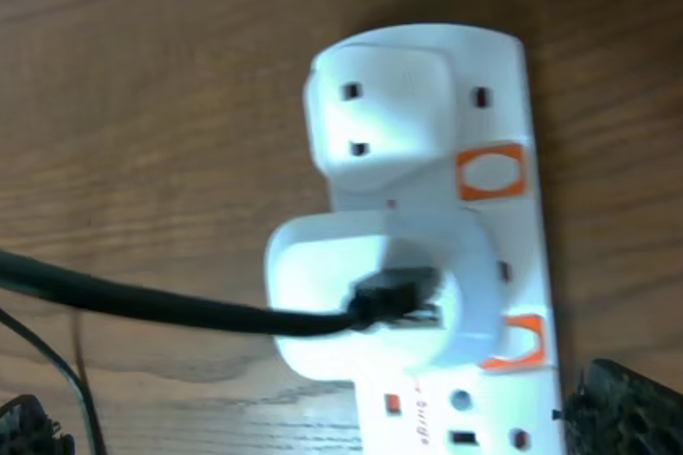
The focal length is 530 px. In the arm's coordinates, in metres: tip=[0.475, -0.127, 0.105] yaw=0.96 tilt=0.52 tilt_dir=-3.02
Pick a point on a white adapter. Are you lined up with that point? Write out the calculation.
White adapter: at (417, 86)
Going straight down, the gripper lands at: (369, 342)
Error right in the image: about 0.008 m
Error up in the image: about 0.078 m
Image right, in the arm's axes = (cos(yaw), sin(yaw)) = (cos(0.96), sin(0.96)) = (0.574, 0.819)
Image up, in the arm's axes = (-sin(yaw), cos(yaw)) = (-0.819, 0.574)
Move = error right * image right + error up * image up = 0.008 * (0.574, 0.819) + 0.078 * (-0.819, 0.574) = (-0.059, 0.051) m
New position = tip + move = (0.475, -0.127) + (-0.059, 0.051) = (0.416, -0.076) m
Distance to move = sqrt((-0.059)^2 + 0.051^2) = 0.078 m
Lined up (within 0.02 m)? 0.078 >= 0.02, so no
